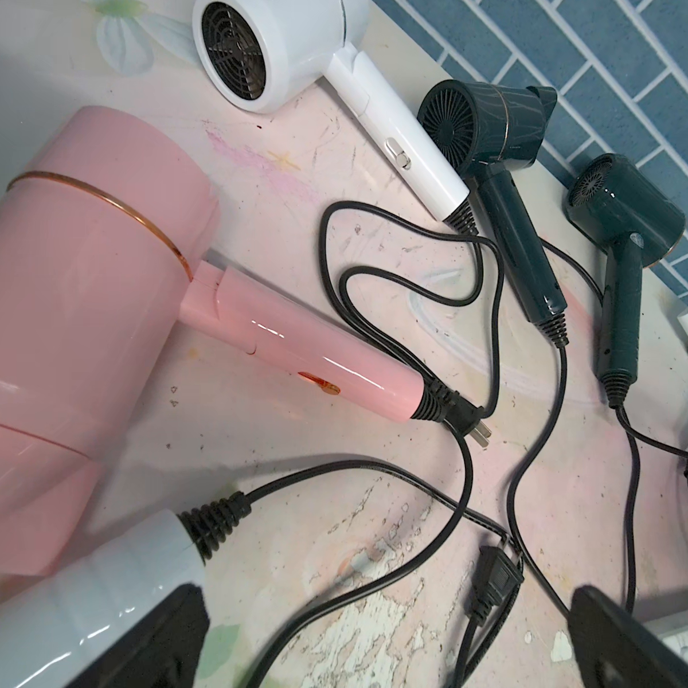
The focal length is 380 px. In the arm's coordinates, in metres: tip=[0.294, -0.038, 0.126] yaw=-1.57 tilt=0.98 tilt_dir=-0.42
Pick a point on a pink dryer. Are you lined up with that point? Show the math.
Pink dryer: pixel (47, 285)
Spot straight below the gripper: (267, 565)
Offset right in the picture ≈ -0.097 m
Offset up in the picture ≈ 0.085 m
Picture right, in the arm's axes = (cos(yaw), sin(yaw)) = (cos(-1.57), sin(-1.57)) = (0.001, -1.000)
Picture up, in the arm's axes = (-sin(yaw), cos(yaw)) = (1.000, 0.001)
Move = offset right × picture right + offset up × picture up = -0.097 × (0.001, -1.000) + 0.085 × (1.000, 0.001) = (0.085, 0.097) m
Target = tip + move = (0.294, -0.038) + (0.085, 0.097) = (0.379, 0.059) m
Length of the move = √(0.085² + 0.097²) = 0.129 m
Lined up (within 0.02 m)? 0.129 ≥ 0.02, so no
